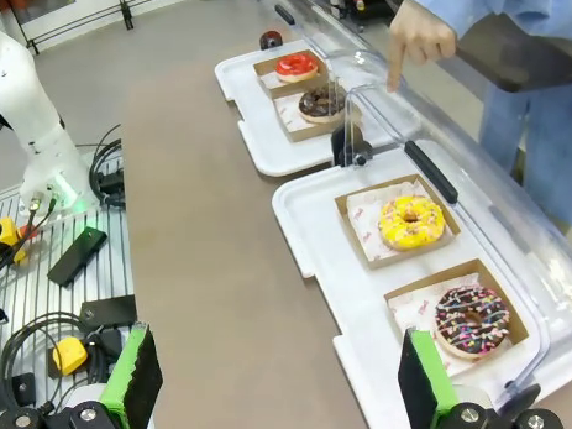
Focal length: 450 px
| deeper of point x=361, y=319 and point x=40, y=422 | Point x=361, y=319. |
| point x=141, y=82 camera depth | 43 inches. |
| nearest to cam (point x=59, y=71|point x=88, y=262) | Point x=88, y=262. |
| point x=300, y=82 observed depth | 37 inches. |
